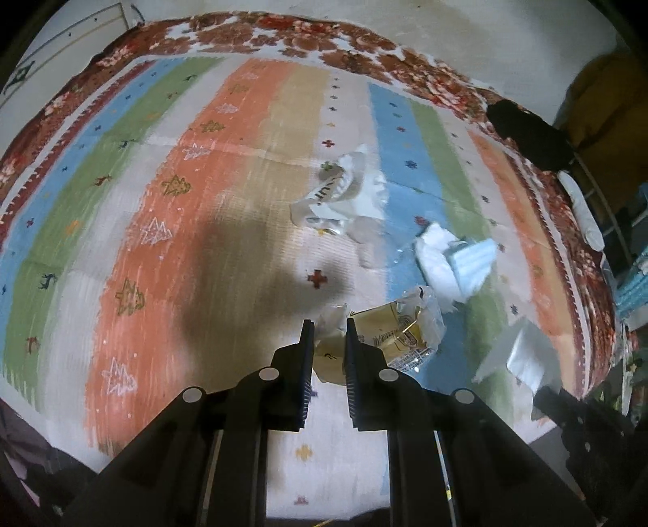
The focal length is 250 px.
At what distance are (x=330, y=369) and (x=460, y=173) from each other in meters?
0.482

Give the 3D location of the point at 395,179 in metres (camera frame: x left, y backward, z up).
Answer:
(-0.105, -0.359, 0.137)

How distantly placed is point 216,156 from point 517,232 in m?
0.586

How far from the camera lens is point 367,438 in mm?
195

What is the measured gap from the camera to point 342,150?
359mm

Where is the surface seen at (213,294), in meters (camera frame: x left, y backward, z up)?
(0.110, -0.221, -0.025)

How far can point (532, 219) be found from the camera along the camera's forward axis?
48.5 centimetres

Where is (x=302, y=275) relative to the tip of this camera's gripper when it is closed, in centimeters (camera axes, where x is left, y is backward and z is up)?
(2.6, -12.6, 2.7)

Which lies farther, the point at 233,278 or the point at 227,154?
the point at 227,154

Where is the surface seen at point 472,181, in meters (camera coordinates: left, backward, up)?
(-0.306, -0.441, 0.184)

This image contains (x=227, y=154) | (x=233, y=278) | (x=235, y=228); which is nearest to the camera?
(x=233, y=278)

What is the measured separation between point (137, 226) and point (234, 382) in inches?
8.05

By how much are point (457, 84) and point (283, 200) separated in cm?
92.8

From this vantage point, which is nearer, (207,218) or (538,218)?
(207,218)

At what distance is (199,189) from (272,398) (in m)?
0.279

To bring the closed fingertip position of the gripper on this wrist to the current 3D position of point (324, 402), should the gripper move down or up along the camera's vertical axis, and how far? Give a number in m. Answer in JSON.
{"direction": "down", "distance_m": 0.088}

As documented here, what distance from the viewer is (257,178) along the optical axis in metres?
0.296

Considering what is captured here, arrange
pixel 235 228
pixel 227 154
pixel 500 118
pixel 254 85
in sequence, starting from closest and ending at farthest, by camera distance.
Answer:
pixel 235 228, pixel 227 154, pixel 254 85, pixel 500 118

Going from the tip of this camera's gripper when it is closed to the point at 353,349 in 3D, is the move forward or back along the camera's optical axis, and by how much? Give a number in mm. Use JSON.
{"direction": "back", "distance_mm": 38}

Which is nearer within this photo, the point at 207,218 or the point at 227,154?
the point at 207,218

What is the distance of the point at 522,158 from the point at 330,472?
3.646 feet

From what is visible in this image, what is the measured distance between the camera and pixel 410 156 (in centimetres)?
40.1

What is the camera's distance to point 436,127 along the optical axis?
0.510m

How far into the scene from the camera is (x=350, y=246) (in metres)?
0.287

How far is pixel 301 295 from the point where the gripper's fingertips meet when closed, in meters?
0.120

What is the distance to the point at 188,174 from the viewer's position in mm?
272

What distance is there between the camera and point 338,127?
384mm
